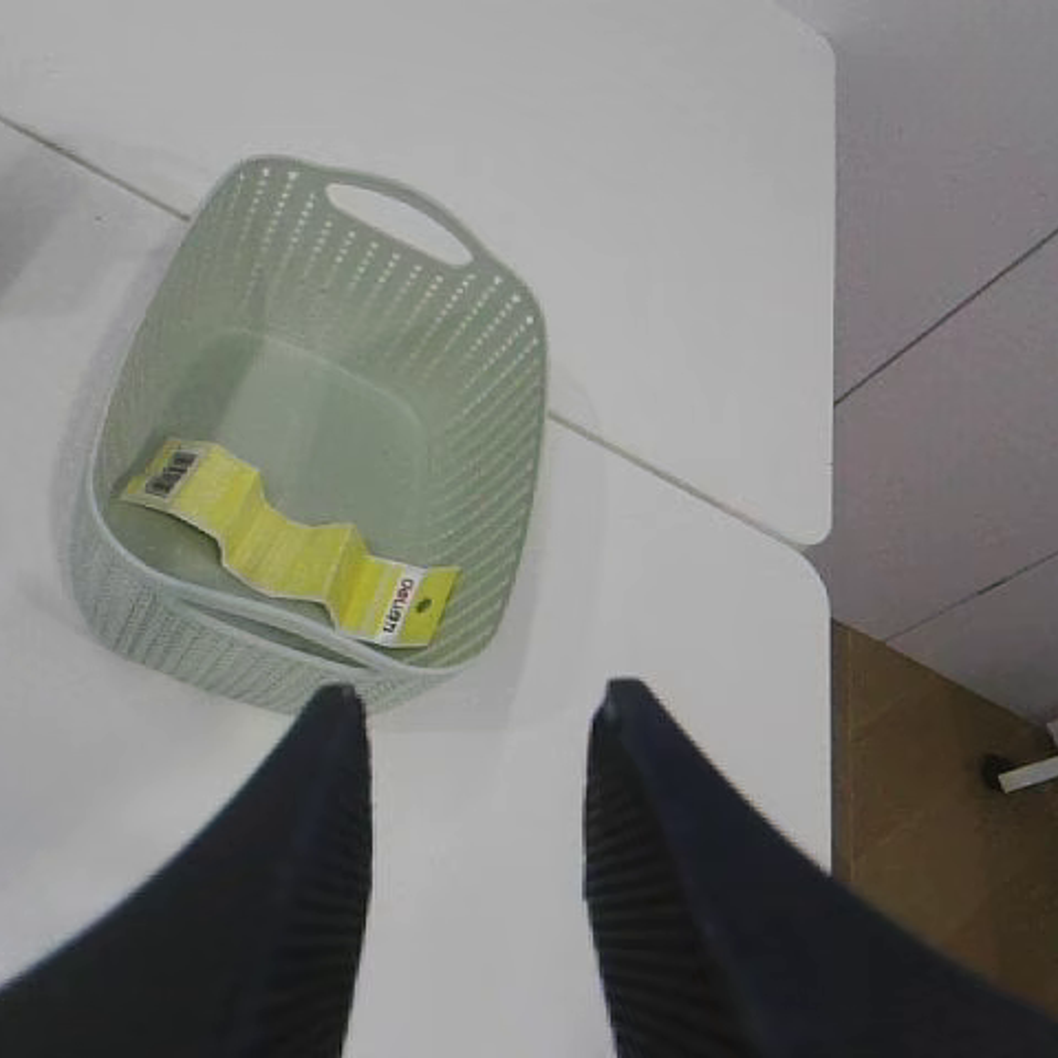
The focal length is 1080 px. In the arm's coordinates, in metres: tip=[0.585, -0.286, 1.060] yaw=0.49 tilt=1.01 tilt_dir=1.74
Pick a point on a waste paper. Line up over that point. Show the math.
Waste paper: at (287, 545)
Where the gripper would land: (56, 964)
Offset right in the picture ≈ 0.064 m
Offset up in the picture ≈ 0.161 m
Picture right, in the arm's axes = (cos(yaw), sin(yaw)) = (cos(0.49), sin(0.49)) = (0.882, 0.471)
Picture up, in the arm's axes = (-sin(yaw), cos(yaw)) = (-0.471, 0.882)
Move = offset right * picture right + offset up * picture up = 0.064 * (0.882, 0.471) + 0.161 * (-0.471, 0.882) = (-0.019, 0.172) m
Target = tip + move = (0.585, -0.286) + (-0.019, 0.172) = (0.566, -0.114) m
Length of the move = sqrt((-0.019)^2 + 0.172^2) = 0.173 m
Already lined up (within 0.02 m)? 0.173 >= 0.02, so no
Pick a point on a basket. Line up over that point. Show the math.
Basket: at (439, 331)
Where the gripper would land: (56, 964)
Offset right in the picture ≈ 0.118 m
Offset up in the picture ≈ 0.268 m
Picture right, in the arm's axes = (cos(yaw), sin(yaw)) = (cos(0.49), sin(0.49)) = (0.882, 0.471)
Picture up, in the arm's axes = (-sin(yaw), cos(yaw)) = (-0.471, 0.882)
Move = offset right * picture right + offset up * picture up = 0.118 * (0.882, 0.471) + 0.268 * (-0.471, 0.882) = (-0.022, 0.292) m
Target = tip + move = (0.585, -0.286) + (-0.022, 0.292) = (0.563, 0.006) m
Length of the move = sqrt((-0.022)^2 + 0.292^2) = 0.293 m
Already lined up (within 0.02 m)? 0.293 >= 0.02, so no
